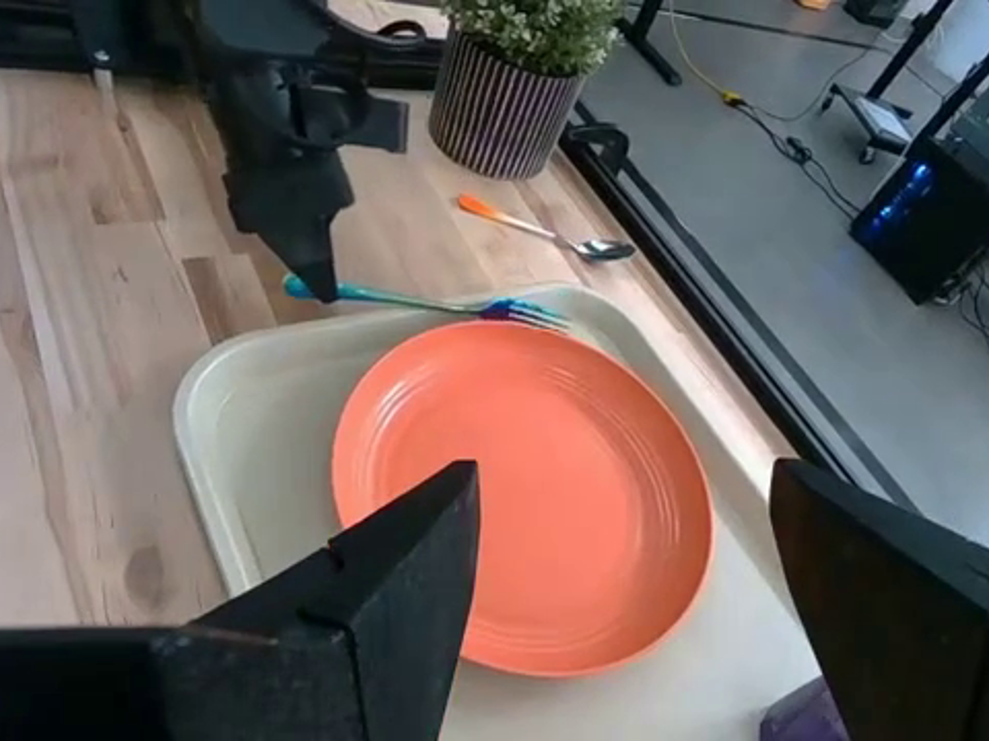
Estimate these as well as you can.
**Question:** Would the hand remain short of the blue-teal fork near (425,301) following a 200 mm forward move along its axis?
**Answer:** Yep.

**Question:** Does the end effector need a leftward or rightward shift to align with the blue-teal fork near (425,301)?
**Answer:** Left.

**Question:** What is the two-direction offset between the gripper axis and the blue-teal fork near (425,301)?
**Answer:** Left: 123 mm / down: 77 mm.

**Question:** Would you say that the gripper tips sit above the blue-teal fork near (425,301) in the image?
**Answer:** Nope.

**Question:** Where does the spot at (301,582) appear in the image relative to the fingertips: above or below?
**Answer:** Below.

